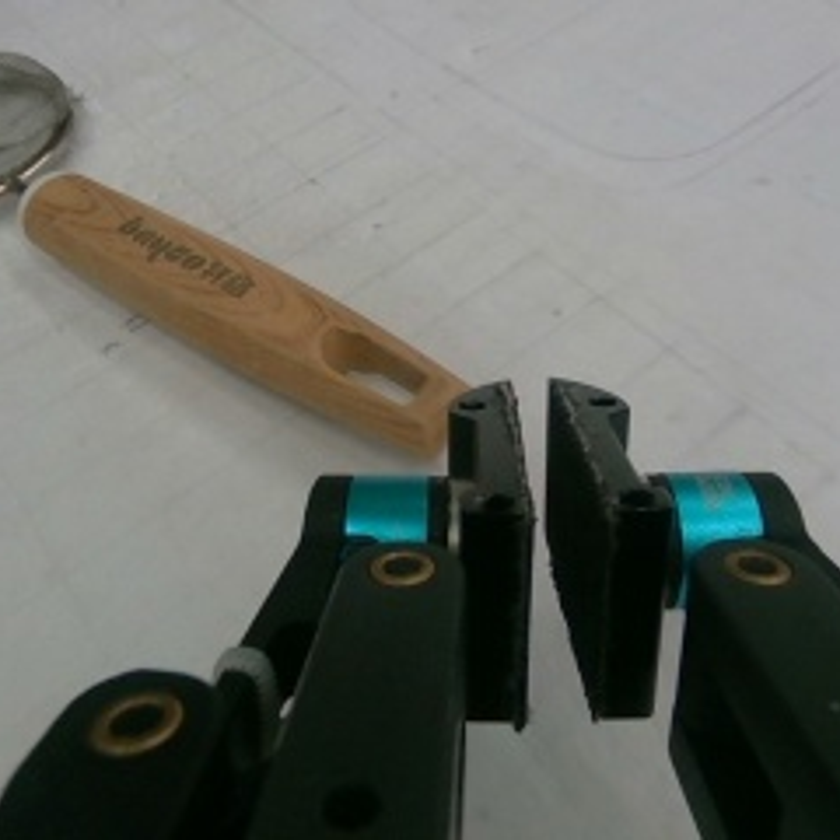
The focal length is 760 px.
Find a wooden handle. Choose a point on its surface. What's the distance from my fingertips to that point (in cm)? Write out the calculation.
Where the fingertips would meet: pixel (510, 477), depth ~ 11.2 cm
Wooden handle: pixel (225, 302), depth ~ 14.8 cm
Forward = object depth - fingertip depth = 14.8 - 11.2 = 3.6 cm
Right of the fingertips ~ -5.3 cm
Down from the fingertips ~ -3.1 cm
Straight-line distance = sqrt(forward**2 + right**2 + down**2) = sqrt(3.6**2 + (-5.3)**2 + (-3.1)**2) = 7.1 cm
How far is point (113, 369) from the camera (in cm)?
16.6
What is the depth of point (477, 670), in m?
0.083
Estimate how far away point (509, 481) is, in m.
0.082
